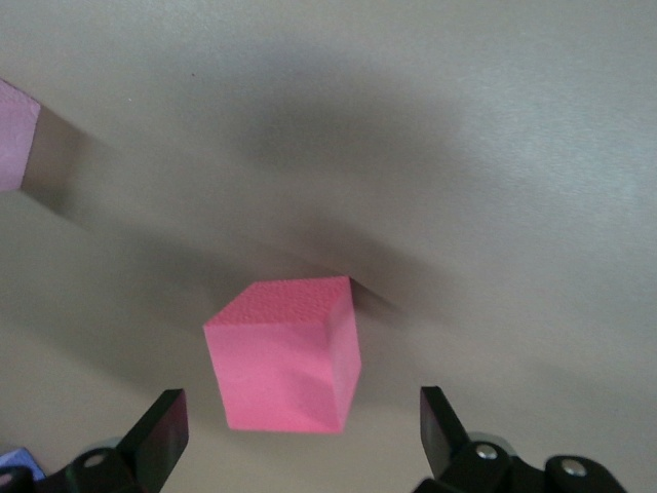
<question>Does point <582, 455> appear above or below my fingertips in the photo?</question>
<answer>Below</answer>
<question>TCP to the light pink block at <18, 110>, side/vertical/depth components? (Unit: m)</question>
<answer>Left 0.175m, up 0.133m, forward 0.089m</answer>
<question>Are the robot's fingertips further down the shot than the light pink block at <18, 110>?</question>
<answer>Yes</answer>
